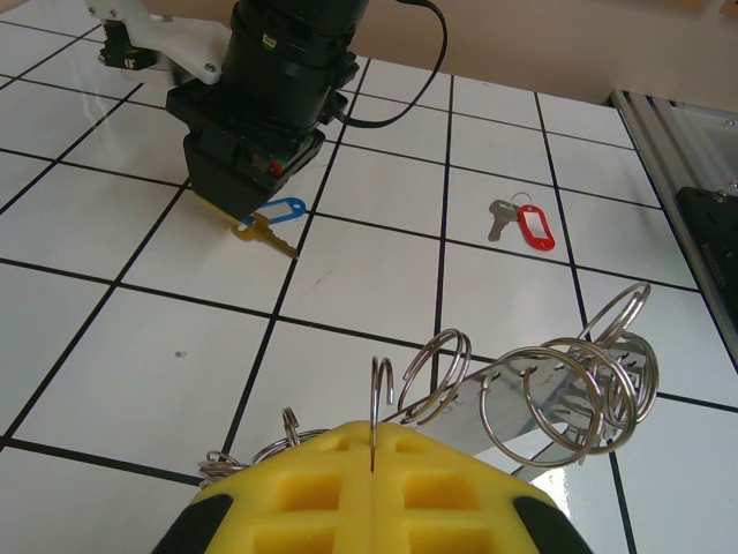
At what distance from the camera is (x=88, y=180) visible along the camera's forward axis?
0.34m

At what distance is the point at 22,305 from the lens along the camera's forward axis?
259 millimetres

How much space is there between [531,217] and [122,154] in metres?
0.33

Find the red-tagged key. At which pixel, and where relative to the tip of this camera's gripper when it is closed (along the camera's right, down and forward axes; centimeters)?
(526, 223), offset (12.8, -8.0, 27.4)

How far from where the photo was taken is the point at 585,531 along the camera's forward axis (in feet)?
0.71

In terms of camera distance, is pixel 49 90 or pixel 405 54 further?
pixel 405 54

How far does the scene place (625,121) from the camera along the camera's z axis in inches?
20.44

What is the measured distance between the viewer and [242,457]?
220 millimetres

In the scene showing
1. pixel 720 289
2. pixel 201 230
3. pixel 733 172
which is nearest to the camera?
pixel 201 230

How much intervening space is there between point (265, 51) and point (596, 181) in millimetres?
337

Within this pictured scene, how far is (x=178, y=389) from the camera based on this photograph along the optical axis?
239 mm

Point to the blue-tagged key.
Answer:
[273, 218]

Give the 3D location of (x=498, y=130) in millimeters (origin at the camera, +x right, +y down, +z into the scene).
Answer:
(135, -152, 465)

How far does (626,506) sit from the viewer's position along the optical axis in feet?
0.75

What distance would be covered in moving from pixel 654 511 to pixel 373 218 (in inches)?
9.74

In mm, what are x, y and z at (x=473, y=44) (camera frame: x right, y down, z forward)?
(132, -292, 563)

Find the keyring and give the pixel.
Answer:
(559, 392)

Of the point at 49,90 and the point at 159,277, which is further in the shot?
the point at 49,90

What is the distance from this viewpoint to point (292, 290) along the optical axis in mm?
293

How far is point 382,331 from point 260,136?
133 mm
